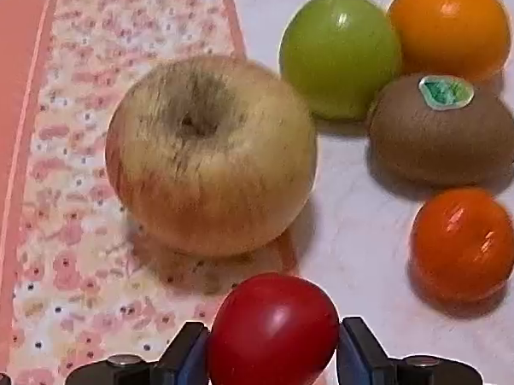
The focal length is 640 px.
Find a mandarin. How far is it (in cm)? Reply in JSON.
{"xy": [463, 241], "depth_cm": 20.4}
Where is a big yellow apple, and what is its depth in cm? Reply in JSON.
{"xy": [211, 154], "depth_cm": 19.6}
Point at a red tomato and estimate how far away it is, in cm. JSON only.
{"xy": [273, 343], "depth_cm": 13.8}
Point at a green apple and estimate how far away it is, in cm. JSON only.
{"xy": [341, 57], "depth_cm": 26.0}
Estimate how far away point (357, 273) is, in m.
0.231
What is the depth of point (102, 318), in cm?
21.8
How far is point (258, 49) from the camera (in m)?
0.326
